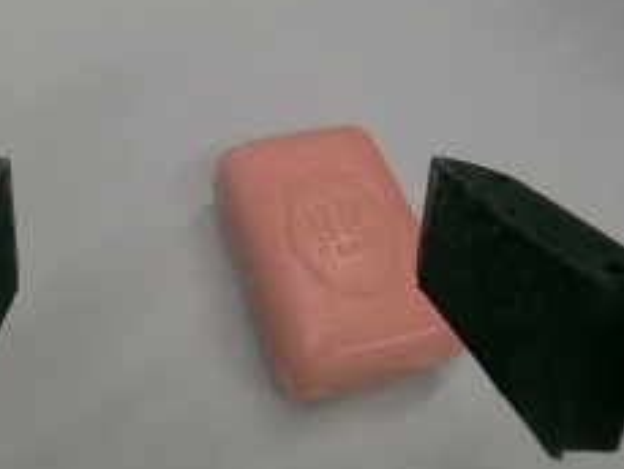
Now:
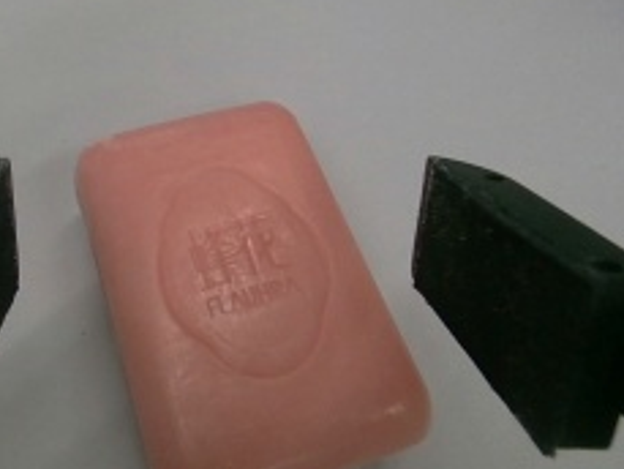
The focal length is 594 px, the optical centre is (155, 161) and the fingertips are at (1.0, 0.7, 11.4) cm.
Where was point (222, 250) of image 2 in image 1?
[327, 218]
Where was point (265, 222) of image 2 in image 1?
[355, 202]
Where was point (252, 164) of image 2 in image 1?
[344, 165]
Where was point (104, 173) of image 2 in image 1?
[241, 167]
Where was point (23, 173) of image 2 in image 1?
[164, 172]
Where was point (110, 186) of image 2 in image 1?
[246, 175]
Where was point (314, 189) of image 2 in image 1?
[387, 183]
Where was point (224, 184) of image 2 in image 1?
[326, 176]
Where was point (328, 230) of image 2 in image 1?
[397, 210]
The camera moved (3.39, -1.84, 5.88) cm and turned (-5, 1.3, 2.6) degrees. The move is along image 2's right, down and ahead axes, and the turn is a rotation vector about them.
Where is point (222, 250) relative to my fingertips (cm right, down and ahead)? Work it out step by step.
Match in image 1: (327, 218)
Lens distortion: small
Without the rotation = (327, 218) rotated by (5, -1.3, -2.6) degrees = (313, 158)
Parallax in y = 158 - 250 = -92 px
Pixels from centre = 158 - 161 = -3 px
Depth = (focal length × move down - pixels from centre × move ahead) / parallax = (594 × (-1.84) - (-3) × 5.88) / (-92) = (-1092.96 - (-17.64)) / (-92) = -1075.32 / (-92) = 11.7 cm
Right of the camera = (x - centre x) × depth / focal length = (222 - 155) × 11.7 / 594 = 1.3 cm
Down from the camera = (y - centre y) × depth / focal length = (250 - 161) × 11.7 / 594 = 1.8 cm
Offset = (right, down, depth) - fingertips = (1.3, 1.8, 11.7) - (1.0, 0.7, 11.4) = (0.3, 1.1, 0.3) cm
Is that point where the fingertips would close? maybe
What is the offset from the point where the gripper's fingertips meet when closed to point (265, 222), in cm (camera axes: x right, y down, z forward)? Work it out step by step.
Match in image 1: (355, 202)
Lens distortion: small
Without the rotation = (355, 202) rotated by (5, -1.3, -2.6) degrees = (340, 141)
Parallax in y = 141 - 222 = -81 px
Pixels from centre = 141 - 161 = -20 px
Depth = (focal length × move down - pixels from centre × move ahead) / parallax = (594 × (-1.84) - (-20) × 5.88) / (-81) = (-1092.96 - (-117.6)) / (-81) = -975.36 / (-81) = 12.0 cm
Right of the camera = (x - centre x) × depth / focal length = (265 - 155) × 12.0 / 594 = 2.2 cm
Down from the camera = (y - centre y) × depth / focal length = (222 - 161) × 12.0 / 594 = 1.2 cm
Offset = (right, down, depth) - fingertips = (2.2, 1.2, 12.0) - (1.0, 0.7, 11.4) = (1.2, 0.5, 0.6) cm
Is that point where the fingertips would close? yes
